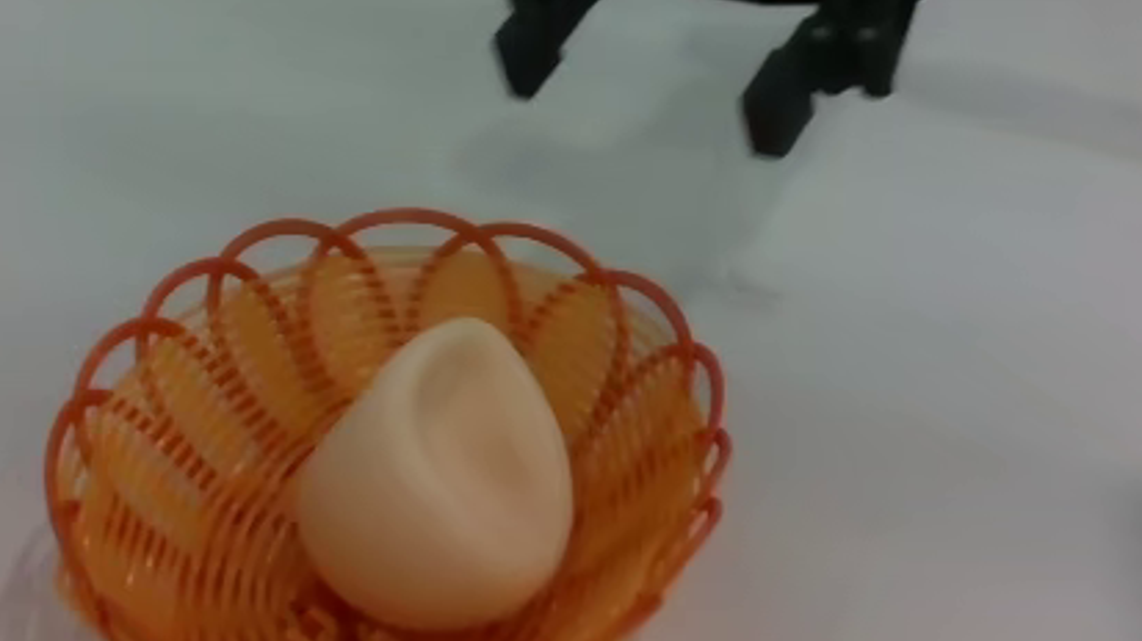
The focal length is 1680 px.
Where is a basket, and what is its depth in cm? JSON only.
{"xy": [172, 460], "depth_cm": 35.7}
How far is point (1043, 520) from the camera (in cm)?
39.5
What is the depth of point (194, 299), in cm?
46.0
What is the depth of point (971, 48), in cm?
68.9
